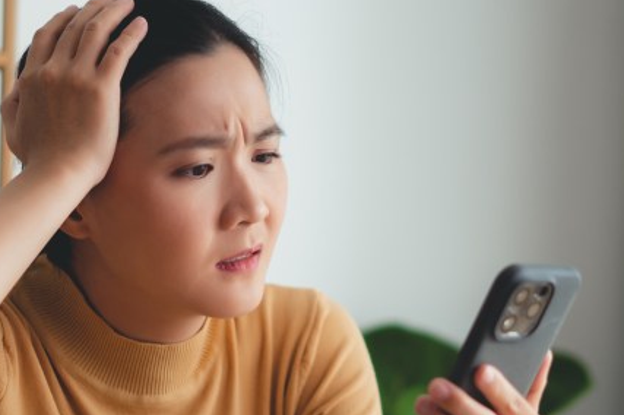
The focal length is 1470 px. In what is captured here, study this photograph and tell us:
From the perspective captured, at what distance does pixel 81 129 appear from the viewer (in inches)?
44.8

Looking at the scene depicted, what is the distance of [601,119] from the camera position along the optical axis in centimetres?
298

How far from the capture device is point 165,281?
3.91 feet

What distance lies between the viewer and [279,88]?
2.69 metres

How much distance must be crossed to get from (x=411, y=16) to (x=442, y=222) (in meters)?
0.40

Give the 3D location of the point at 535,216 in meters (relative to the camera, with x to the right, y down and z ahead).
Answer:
(0.45, 0.02, 2.93)

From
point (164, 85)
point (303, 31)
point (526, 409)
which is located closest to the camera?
point (526, 409)

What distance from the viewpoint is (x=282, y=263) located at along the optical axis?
2.73m

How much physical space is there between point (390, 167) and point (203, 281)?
1653 mm

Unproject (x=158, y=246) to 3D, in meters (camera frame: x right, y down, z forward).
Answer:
(-0.12, 0.03, 1.18)

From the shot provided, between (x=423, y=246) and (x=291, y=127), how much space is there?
0.35 m

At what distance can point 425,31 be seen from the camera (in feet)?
9.30

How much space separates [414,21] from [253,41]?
5.05 ft

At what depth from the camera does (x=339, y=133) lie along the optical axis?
2.77 m

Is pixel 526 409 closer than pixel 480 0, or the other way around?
pixel 526 409

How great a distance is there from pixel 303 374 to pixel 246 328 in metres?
0.07

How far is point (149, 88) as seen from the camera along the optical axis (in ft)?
3.94

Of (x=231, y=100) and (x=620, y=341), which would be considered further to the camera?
(x=620, y=341)

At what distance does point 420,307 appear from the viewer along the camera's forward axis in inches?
112

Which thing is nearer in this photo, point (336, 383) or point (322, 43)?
point (336, 383)

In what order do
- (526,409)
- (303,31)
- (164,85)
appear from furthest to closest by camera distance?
(303,31) → (164,85) → (526,409)

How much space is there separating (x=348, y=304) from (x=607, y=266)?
0.58 metres

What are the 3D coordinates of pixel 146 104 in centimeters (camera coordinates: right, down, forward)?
(-13, -8, 120)
